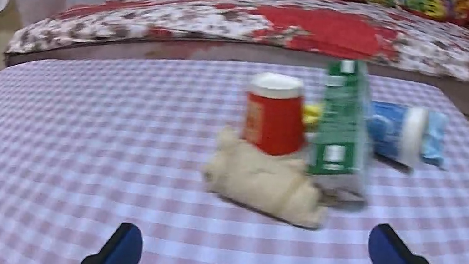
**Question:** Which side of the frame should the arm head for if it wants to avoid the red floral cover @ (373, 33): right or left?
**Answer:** left

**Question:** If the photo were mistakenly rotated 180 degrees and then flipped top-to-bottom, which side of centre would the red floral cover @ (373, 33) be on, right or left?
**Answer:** left

